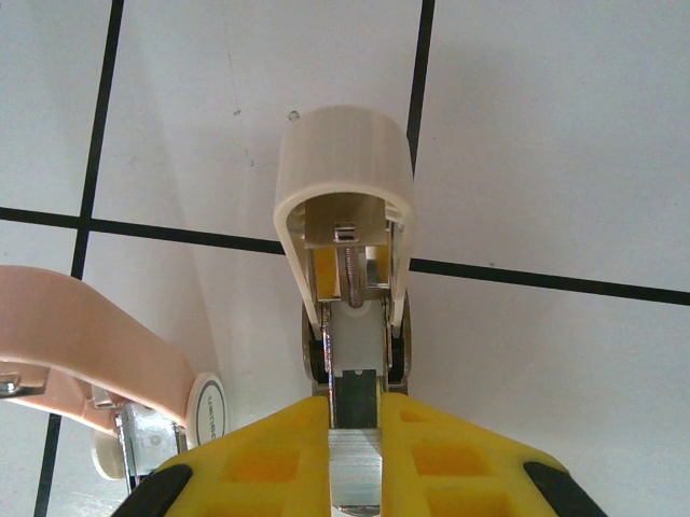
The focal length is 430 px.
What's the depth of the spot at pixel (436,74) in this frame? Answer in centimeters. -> 13.2 cm
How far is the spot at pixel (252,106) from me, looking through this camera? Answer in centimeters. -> 13.4 cm
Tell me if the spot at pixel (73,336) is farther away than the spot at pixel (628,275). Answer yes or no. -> no
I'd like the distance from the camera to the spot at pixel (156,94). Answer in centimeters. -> 13.5 cm
